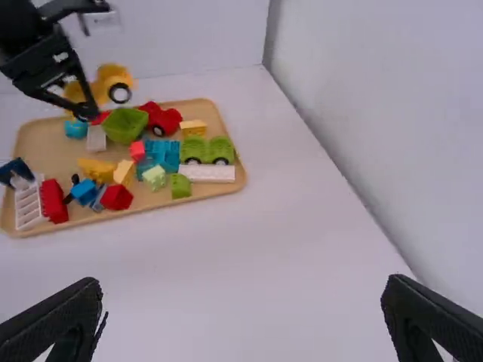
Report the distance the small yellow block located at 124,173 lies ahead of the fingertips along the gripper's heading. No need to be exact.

36 cm forward.

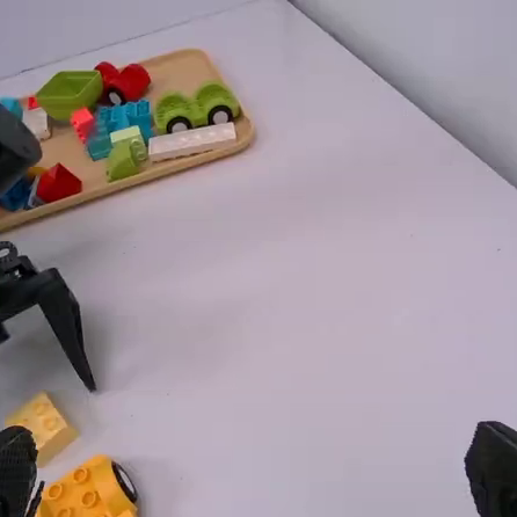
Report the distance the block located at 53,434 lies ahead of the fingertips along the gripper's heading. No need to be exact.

15 cm forward.

